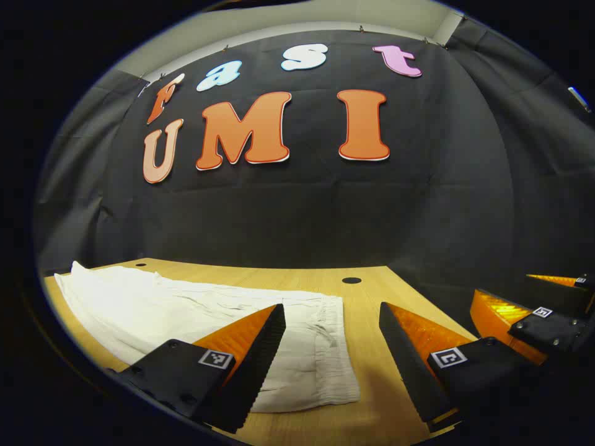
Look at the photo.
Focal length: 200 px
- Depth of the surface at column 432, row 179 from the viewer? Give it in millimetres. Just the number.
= 536
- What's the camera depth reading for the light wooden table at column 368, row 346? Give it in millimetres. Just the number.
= 226
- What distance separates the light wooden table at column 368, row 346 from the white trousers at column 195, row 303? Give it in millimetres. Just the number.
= 362
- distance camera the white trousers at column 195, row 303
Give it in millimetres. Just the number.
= 369
